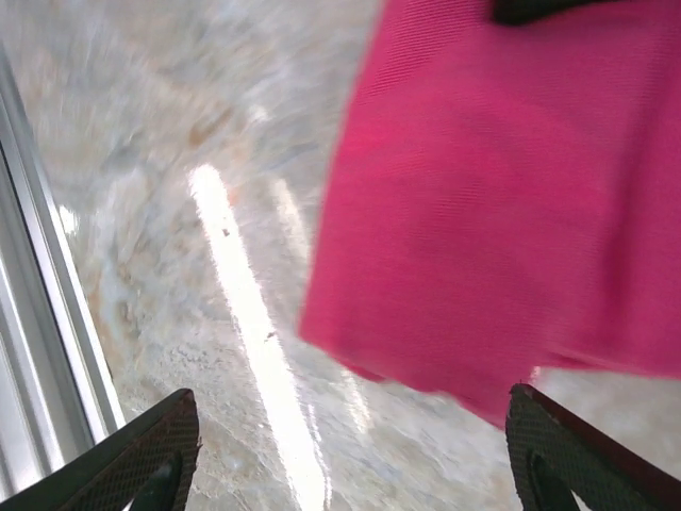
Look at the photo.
fingertip plane to the pants seen at (x=500, y=214) = 6.0 cm.
TCP approach offset of the rail seen at (x=43, y=320) = 13.3 cm.
left-right and up-down from the tool axis to the pants seen at (x=500, y=214) = 4.9 cm to the right and 2.5 cm up.
